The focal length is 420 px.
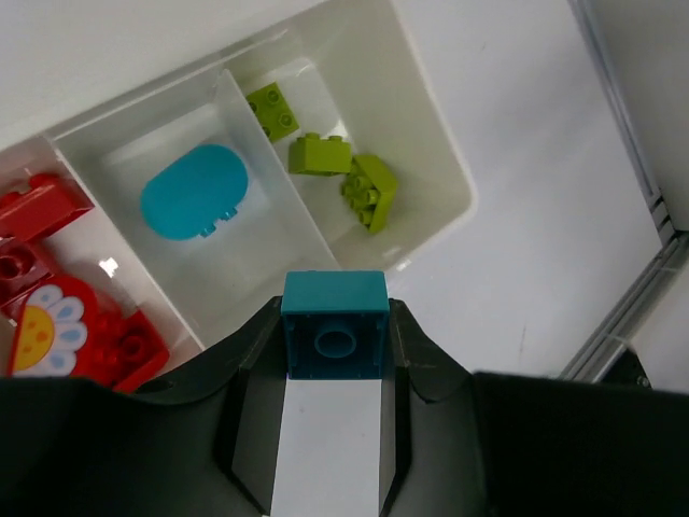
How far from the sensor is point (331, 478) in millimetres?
342

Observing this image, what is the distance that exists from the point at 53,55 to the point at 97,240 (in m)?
0.104

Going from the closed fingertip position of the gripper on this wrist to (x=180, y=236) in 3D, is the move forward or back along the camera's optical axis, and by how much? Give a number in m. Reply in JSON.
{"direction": "forward", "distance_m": 0.085}

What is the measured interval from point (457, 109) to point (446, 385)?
1.049 ft

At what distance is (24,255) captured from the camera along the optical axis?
21.9 centimetres

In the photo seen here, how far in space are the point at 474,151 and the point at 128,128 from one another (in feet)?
0.874

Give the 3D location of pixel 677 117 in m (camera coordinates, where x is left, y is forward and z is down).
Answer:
(-0.354, 0.445, -0.154)

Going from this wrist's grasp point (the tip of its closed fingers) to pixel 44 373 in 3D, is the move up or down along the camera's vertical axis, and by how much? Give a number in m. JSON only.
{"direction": "down", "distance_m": 0.038}

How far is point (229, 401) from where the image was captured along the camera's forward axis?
0.081 meters

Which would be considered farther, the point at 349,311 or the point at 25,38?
the point at 25,38

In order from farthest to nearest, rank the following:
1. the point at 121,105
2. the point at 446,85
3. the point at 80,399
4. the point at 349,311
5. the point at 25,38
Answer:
the point at 446,85 > the point at 25,38 > the point at 121,105 > the point at 349,311 > the point at 80,399

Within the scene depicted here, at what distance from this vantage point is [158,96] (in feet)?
0.645

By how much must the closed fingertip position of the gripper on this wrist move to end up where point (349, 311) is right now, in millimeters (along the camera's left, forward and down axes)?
(-7, -26, -2)

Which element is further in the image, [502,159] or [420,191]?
[502,159]

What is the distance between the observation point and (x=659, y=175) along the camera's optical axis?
1.641 feet

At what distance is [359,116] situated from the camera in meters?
0.288

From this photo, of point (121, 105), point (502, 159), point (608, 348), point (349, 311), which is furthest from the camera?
point (608, 348)

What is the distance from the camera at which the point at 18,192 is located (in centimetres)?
21.2

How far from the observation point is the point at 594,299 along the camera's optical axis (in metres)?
0.455

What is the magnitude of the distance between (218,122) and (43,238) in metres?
0.120

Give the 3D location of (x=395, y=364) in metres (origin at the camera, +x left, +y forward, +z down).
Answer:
(-0.011, 0.088, 0.021)

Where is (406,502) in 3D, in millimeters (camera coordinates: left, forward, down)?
(-12, 79, 45)

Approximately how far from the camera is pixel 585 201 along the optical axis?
1.407ft

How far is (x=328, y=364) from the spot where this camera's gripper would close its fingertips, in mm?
20

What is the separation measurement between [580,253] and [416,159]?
0.266 metres

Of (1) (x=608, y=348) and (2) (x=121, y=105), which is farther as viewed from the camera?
(1) (x=608, y=348)

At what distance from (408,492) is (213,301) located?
9.03 inches
